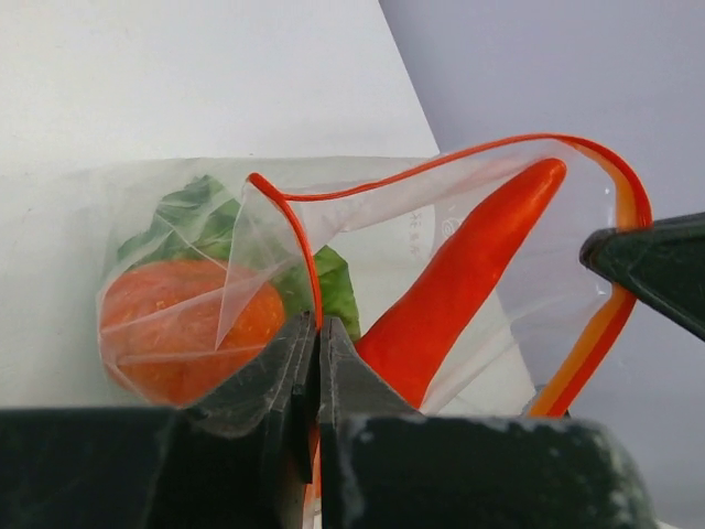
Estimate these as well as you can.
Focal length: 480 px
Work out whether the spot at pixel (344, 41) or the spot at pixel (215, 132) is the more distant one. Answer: spot at pixel (344, 41)
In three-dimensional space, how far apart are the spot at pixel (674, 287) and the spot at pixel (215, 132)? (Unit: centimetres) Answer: 38
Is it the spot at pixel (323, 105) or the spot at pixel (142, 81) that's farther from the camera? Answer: spot at pixel (323, 105)
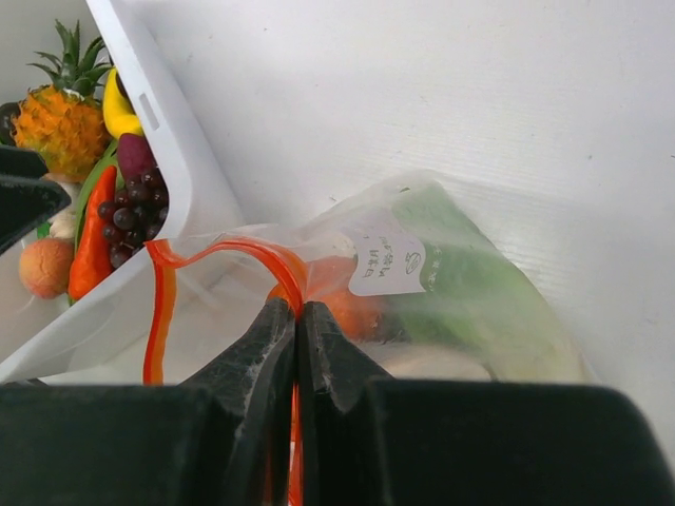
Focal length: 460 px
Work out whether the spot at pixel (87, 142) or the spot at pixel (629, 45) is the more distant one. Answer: spot at pixel (87, 142)
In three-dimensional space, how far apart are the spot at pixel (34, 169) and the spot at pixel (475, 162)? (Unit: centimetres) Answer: 33
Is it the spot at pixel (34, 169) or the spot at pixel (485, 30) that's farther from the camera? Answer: spot at pixel (485, 30)
